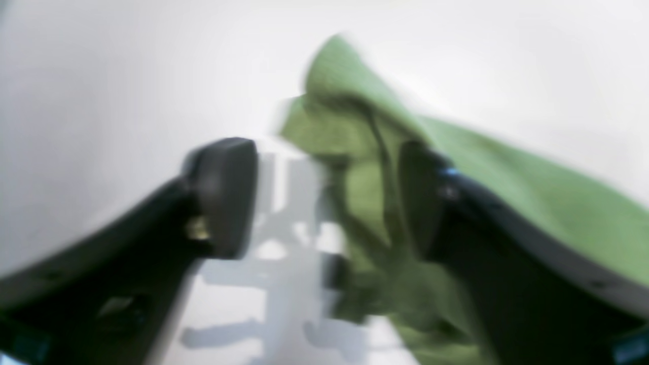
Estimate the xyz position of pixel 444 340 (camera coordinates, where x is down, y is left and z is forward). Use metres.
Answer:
(0.090, -0.068, 0.157)

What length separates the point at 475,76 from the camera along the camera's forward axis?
15.7 cm

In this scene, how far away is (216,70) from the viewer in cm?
17.7

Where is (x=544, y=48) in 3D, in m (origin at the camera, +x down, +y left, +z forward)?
(-0.073, -0.119, 0.150)

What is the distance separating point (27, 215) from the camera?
20.5 centimetres

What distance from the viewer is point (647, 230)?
5.01 inches

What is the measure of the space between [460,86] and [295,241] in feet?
0.447

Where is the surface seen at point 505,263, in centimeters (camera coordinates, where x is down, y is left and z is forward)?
(1.8, -3.9, 6.0)

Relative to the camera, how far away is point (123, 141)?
7.50 inches

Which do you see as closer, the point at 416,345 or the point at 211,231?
the point at 211,231

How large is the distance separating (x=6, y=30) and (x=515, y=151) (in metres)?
0.354

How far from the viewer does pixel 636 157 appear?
148mm

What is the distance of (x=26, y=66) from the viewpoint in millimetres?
199

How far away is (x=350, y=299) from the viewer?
0.165m

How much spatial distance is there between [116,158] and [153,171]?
29mm

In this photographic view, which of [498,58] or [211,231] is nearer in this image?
[211,231]

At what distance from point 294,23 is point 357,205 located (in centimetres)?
11.7

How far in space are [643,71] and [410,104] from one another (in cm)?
12.1

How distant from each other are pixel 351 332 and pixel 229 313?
83mm

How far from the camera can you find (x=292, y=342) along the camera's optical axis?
0.610 ft
